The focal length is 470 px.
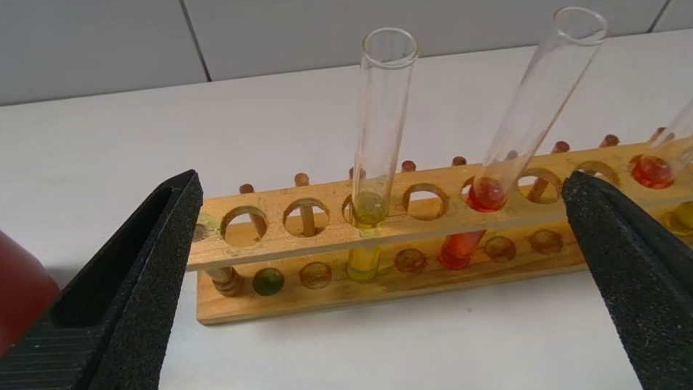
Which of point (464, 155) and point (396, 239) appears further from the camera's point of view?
point (464, 155)

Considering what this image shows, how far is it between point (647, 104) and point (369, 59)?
34.3 centimetres

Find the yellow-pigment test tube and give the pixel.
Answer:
(377, 145)

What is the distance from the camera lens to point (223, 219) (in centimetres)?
22.8

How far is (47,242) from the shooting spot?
326 mm

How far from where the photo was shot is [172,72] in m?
0.398

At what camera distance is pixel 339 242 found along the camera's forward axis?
22.1 centimetres

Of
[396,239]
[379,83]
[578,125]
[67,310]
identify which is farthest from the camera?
[578,125]

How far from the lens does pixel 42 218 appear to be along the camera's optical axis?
33.7 cm

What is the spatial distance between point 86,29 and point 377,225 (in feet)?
0.934

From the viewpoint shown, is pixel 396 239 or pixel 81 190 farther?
pixel 81 190

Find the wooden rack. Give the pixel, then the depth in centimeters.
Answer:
(435, 275), 29.1 centimeters

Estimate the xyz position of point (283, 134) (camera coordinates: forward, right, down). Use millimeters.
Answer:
(376, -50, -48)

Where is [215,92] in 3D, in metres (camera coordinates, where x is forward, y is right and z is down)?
(0.405, -0.114, -0.089)

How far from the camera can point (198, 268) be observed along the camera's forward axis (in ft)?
0.717

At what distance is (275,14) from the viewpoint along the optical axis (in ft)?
1.194

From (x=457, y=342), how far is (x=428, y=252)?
57mm

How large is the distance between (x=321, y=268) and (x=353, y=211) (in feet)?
0.272

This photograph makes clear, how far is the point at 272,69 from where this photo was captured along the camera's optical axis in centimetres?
41.0
